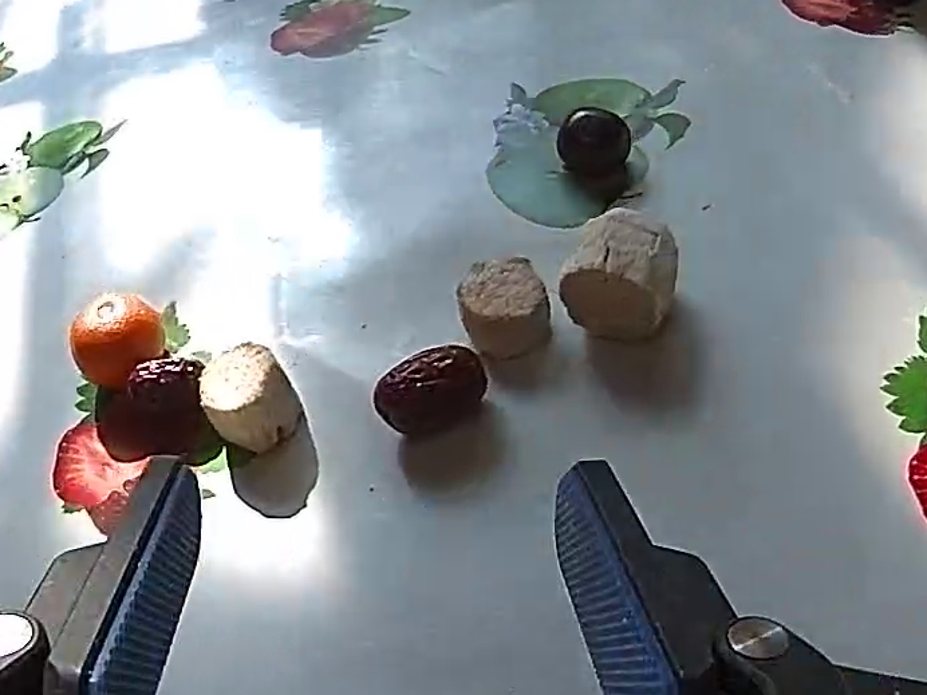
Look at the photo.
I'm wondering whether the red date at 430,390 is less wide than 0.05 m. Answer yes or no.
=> Yes.
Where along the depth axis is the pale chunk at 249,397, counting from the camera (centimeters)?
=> Roughly 23.2 cm.
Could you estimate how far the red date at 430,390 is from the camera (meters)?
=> About 0.223 m.
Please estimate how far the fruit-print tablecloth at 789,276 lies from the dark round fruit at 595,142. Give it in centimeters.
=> About 8.4 cm.
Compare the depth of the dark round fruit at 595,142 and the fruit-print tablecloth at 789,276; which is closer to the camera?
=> The fruit-print tablecloth, by the look of it.
